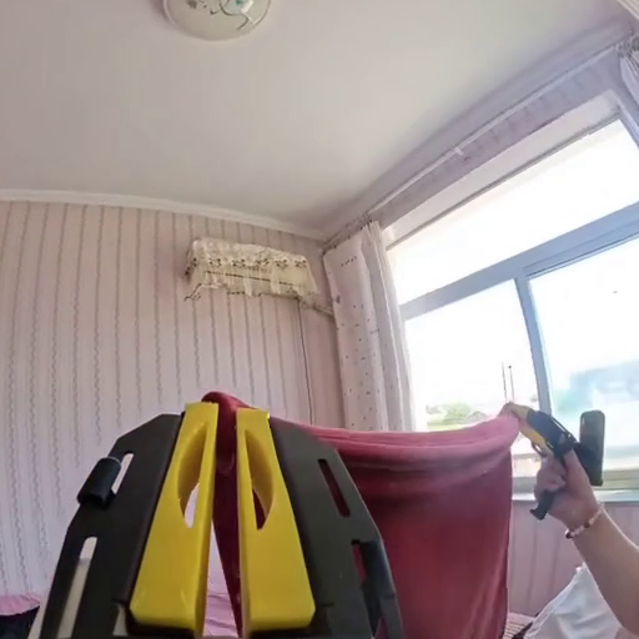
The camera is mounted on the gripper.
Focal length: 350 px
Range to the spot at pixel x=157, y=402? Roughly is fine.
1.90 metres
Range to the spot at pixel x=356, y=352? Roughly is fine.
2.76 metres
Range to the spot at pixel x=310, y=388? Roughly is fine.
2.63 metres
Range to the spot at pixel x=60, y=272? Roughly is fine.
1.80 metres
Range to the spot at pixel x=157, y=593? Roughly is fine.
0.05 metres
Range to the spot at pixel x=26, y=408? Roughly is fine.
1.41 metres
